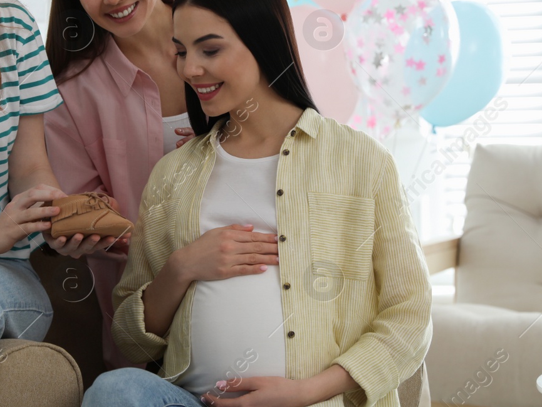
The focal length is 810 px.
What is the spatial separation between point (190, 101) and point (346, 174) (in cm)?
34

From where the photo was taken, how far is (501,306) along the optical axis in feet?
9.06

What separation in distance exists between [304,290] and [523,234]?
1.71 metres

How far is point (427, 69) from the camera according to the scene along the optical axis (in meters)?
2.76

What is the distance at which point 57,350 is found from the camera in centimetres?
124

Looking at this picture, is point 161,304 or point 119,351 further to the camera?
point 119,351

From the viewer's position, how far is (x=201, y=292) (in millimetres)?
1307

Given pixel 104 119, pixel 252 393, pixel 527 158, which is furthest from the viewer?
pixel 527 158

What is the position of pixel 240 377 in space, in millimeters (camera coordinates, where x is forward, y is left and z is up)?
(1253, 48, -263)

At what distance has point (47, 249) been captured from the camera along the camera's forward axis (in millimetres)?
1541

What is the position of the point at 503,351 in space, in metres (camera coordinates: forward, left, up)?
(2.40, -0.65, -0.42)

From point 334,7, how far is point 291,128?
1.73 metres

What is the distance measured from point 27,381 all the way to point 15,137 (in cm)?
52

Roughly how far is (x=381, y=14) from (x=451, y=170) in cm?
119

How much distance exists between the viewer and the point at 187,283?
1305 millimetres

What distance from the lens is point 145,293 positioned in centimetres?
138

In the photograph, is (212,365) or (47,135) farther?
(47,135)

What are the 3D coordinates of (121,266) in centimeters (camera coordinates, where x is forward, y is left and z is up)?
(175, 32, -14)

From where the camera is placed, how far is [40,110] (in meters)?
1.50

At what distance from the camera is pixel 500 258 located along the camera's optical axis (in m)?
2.80

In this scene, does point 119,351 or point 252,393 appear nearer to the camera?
point 252,393

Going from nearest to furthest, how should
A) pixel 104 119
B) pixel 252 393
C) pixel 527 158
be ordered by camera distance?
pixel 252 393 < pixel 104 119 < pixel 527 158

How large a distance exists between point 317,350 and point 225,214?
27 cm
